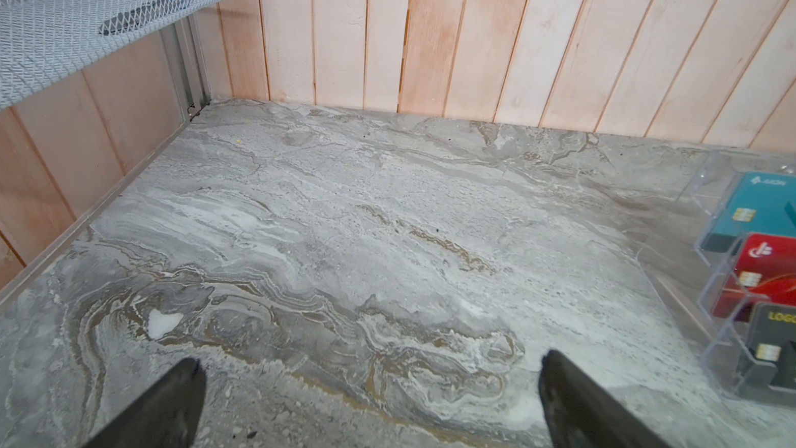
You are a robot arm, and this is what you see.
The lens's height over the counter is 204 millimeters.
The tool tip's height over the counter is 107 millimeters.
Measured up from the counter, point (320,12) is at 98 millimeters.
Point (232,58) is 35 millimeters above the counter.
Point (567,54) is 75 millimeters above the counter.
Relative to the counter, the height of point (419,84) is 21 millimeters.
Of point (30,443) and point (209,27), point (209,27) is higher.
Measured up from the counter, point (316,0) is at 110 millimeters.
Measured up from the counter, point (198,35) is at 63 millimeters.
